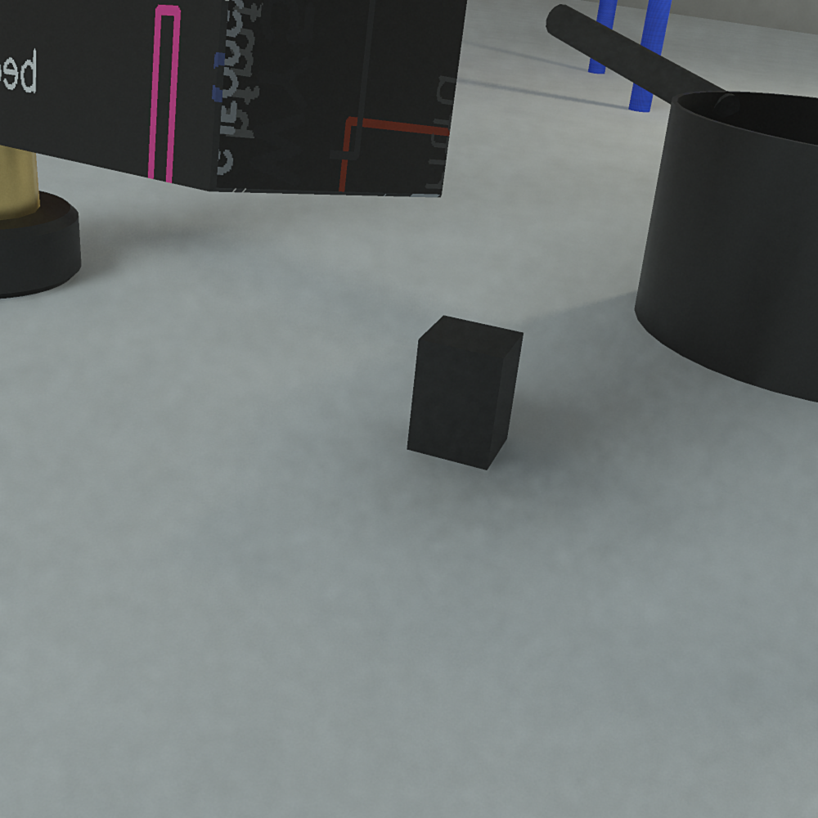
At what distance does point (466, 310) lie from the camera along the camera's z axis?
52.9cm

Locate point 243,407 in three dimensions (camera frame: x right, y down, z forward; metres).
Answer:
(-0.068, -0.001, 0.400)

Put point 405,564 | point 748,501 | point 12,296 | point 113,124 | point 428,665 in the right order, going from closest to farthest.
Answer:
1. point 113,124
2. point 428,665
3. point 405,564
4. point 748,501
5. point 12,296

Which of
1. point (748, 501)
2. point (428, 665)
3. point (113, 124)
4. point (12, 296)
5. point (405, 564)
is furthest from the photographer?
point (12, 296)

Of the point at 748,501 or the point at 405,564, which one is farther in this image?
the point at 748,501

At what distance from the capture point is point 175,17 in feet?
0.547

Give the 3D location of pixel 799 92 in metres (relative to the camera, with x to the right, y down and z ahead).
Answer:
(0.658, -0.534, 1.638)

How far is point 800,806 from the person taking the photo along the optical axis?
0.237 m

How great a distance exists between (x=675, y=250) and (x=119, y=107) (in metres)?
0.367

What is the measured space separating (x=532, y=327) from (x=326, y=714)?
0.305 meters

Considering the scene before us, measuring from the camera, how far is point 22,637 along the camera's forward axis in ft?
0.869

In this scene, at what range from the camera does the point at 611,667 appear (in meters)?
0.276

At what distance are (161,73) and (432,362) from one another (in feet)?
0.665

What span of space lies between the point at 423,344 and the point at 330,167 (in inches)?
6.91

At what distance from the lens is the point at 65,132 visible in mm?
192

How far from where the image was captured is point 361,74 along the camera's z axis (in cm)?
18.8

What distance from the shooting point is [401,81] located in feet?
0.646

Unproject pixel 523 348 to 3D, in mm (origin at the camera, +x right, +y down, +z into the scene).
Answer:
(58, -30, 487)

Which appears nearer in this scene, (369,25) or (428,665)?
(369,25)

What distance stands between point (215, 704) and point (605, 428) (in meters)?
0.223

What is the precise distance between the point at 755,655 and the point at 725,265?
0.232 meters

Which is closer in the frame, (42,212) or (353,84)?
(353,84)

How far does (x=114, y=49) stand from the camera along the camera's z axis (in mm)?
178
